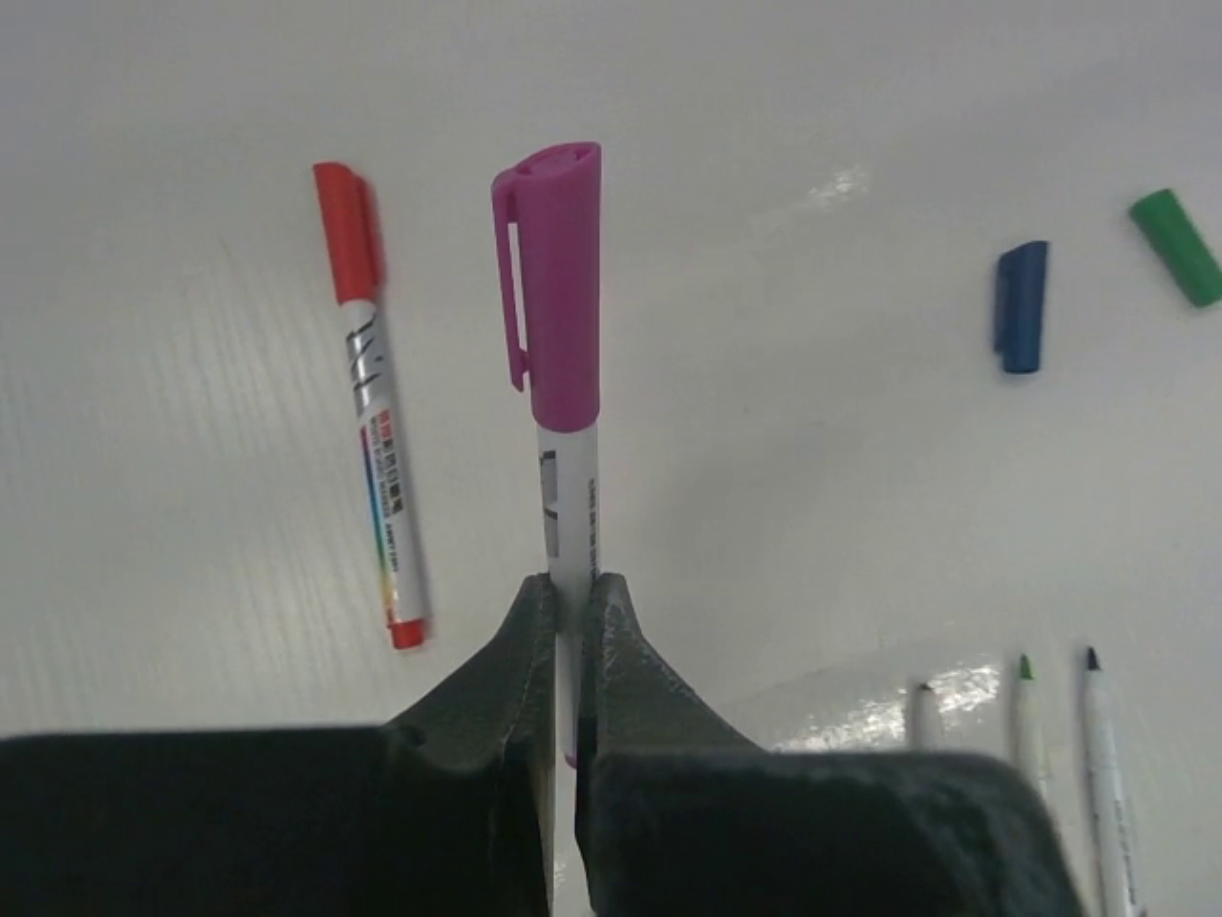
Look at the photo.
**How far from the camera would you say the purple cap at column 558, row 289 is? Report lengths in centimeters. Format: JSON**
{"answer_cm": 10.2}

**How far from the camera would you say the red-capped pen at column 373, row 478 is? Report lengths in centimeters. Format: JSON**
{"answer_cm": 21.1}

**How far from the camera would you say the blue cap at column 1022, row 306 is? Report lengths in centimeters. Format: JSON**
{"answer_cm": 23.3}

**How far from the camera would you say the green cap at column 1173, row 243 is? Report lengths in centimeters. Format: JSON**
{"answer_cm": 24.0}

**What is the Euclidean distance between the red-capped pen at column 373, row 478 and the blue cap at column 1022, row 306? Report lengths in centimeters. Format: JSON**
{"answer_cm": 20.6}

